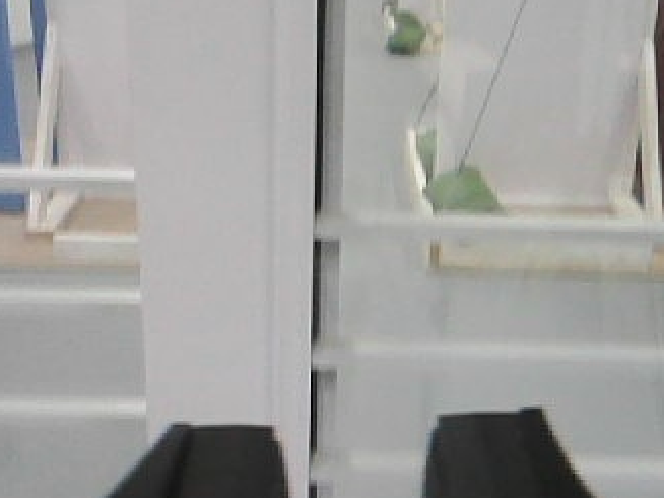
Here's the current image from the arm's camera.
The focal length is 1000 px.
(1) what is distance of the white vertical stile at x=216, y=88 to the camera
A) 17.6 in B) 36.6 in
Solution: A) 17.6 in
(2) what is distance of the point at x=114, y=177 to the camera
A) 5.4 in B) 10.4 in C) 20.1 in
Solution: C) 20.1 in
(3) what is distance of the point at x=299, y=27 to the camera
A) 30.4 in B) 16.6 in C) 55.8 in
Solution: B) 16.6 in
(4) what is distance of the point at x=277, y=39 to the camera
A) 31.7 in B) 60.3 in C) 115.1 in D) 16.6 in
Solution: D) 16.6 in
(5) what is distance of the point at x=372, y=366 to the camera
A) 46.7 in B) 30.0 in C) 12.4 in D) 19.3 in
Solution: D) 19.3 in
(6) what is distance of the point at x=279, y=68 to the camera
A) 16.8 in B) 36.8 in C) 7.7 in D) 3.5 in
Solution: A) 16.8 in
